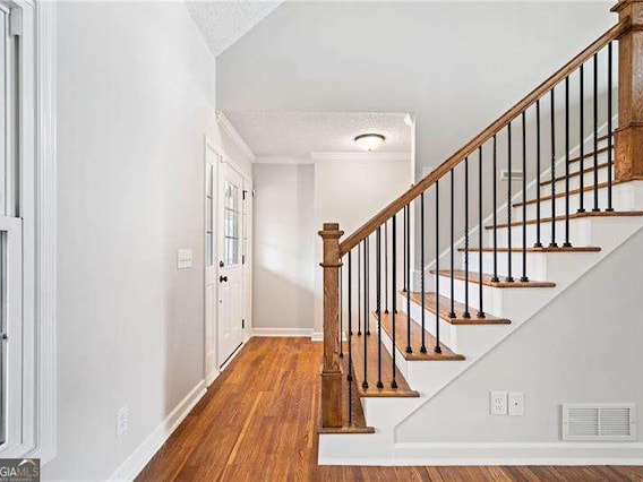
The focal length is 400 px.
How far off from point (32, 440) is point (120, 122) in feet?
4.52

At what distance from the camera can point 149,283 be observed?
88.1 inches

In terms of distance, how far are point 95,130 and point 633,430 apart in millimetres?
3051

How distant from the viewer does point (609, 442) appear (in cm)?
208

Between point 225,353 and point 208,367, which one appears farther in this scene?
point 225,353

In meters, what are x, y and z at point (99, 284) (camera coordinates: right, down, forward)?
(-0.96, 0.19, 1.74)

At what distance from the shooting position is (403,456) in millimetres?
2097

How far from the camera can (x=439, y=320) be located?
2408mm

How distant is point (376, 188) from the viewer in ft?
15.9

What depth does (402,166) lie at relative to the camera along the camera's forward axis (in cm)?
483

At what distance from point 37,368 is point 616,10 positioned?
3212 mm

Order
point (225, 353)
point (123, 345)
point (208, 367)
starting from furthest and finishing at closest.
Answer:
point (225, 353), point (208, 367), point (123, 345)

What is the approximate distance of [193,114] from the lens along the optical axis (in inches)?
115

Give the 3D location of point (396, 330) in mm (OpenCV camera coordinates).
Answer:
(509, 606, 2659)

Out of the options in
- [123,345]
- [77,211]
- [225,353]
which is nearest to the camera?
[77,211]

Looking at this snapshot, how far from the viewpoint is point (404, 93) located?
338 cm

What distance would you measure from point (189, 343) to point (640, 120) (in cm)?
308

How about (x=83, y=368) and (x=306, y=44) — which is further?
(x=306, y=44)

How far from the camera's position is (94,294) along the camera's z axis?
5.61ft

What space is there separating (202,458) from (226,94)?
275 cm

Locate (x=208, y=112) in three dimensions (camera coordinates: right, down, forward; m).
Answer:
(-0.92, -1.06, 3.28)

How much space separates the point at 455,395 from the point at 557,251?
3.08 ft
